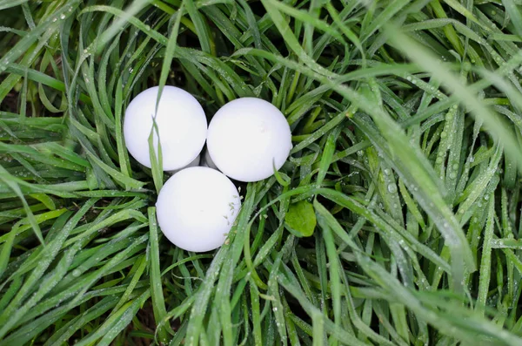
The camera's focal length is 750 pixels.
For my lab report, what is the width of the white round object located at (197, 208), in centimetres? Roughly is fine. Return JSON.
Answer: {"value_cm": 6}
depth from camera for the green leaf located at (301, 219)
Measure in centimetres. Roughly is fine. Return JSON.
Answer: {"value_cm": 50}
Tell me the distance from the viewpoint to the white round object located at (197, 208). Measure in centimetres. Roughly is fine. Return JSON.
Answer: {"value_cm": 48}
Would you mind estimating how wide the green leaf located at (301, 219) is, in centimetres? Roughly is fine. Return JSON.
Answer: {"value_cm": 2}
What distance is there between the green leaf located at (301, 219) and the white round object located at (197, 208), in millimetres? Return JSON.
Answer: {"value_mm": 71}
